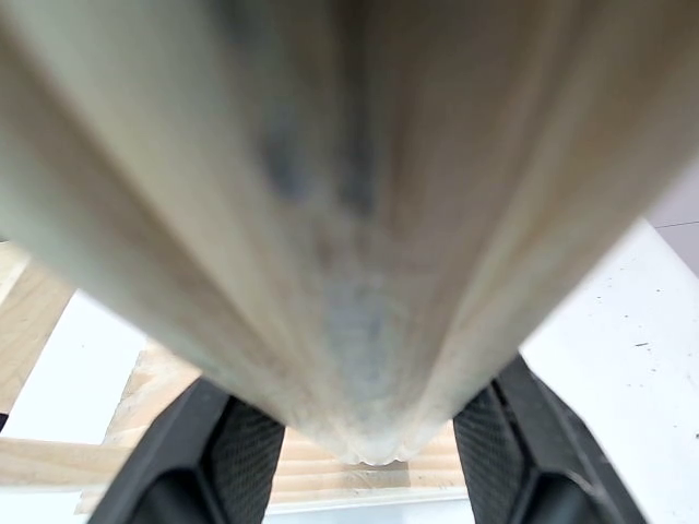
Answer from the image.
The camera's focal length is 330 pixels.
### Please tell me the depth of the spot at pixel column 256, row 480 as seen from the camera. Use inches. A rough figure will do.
3 inches

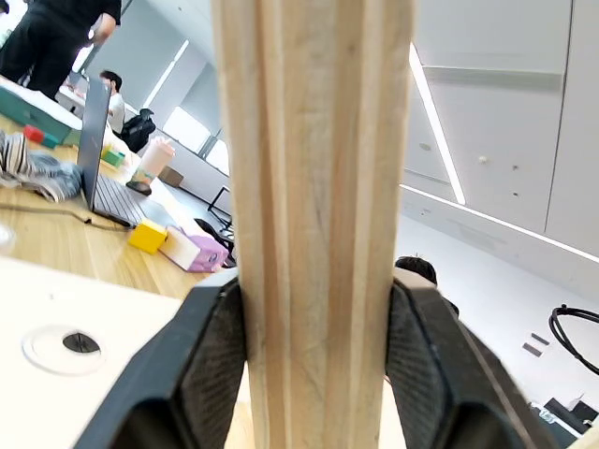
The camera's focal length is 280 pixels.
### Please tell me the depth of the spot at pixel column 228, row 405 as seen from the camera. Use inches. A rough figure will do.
3 inches

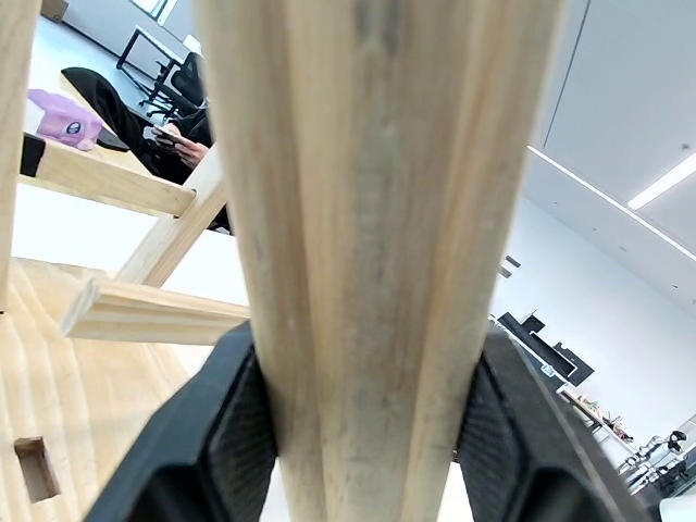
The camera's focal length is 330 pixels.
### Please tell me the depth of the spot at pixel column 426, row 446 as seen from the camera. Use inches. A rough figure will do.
3 inches

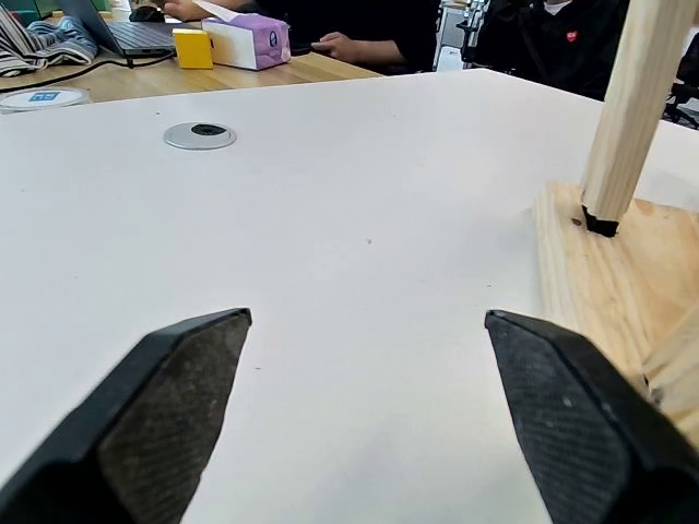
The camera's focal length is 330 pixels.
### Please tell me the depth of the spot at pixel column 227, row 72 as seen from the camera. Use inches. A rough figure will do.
21 inches

